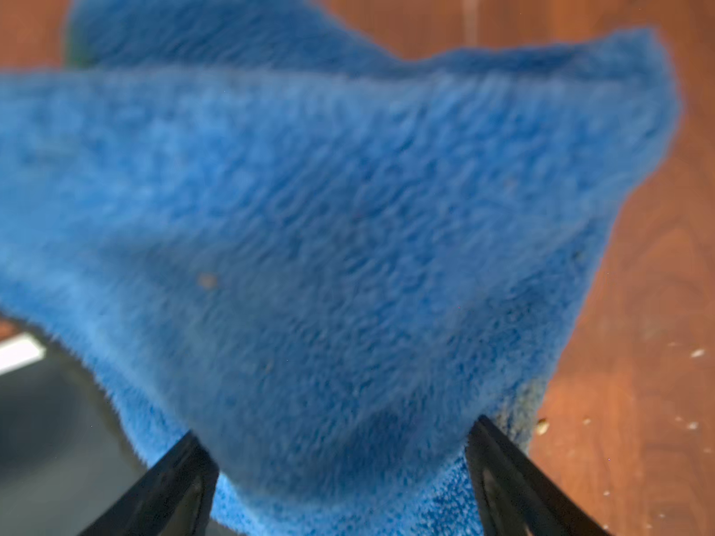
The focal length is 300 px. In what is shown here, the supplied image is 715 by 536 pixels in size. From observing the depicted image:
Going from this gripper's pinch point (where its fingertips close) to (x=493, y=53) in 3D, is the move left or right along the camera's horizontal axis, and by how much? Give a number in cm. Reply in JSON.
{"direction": "right", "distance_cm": 3.6}

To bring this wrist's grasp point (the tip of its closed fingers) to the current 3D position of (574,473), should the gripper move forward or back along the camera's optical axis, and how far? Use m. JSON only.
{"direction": "forward", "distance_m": 0.021}

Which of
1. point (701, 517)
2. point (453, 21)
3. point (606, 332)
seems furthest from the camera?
point (701, 517)

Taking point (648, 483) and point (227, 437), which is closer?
point (227, 437)

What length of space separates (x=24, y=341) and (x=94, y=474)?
59 mm

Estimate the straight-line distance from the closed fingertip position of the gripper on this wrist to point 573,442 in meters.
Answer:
0.083

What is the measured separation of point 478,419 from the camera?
90 mm

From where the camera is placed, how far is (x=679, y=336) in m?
0.100

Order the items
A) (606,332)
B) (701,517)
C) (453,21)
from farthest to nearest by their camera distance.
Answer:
(701,517), (606,332), (453,21)

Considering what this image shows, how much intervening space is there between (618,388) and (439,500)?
0.233ft

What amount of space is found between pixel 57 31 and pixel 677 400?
21.9cm

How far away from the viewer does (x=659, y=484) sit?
11.7 centimetres

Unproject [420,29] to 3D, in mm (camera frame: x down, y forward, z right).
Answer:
(-57, 77, 16)

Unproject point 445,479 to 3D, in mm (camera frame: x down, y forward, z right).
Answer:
(63, 97, 28)

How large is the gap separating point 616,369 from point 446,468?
0.066m

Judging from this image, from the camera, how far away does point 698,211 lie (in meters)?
0.089

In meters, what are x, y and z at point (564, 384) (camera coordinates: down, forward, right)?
(0.038, 0.106, 0.071)

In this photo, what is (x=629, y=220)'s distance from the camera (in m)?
0.090

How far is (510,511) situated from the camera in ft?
0.251

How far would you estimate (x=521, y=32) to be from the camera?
3.02 inches

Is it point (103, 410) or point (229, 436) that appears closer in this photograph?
point (229, 436)

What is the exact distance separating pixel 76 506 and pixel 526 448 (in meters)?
0.188

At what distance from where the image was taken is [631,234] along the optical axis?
9.1 centimetres

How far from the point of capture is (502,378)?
9.3 centimetres

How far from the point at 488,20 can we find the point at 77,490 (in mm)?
218

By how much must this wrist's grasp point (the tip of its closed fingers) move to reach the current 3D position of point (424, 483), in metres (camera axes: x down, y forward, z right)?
(0.014, 0.002, 0.023)

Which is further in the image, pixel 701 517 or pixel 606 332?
pixel 701 517
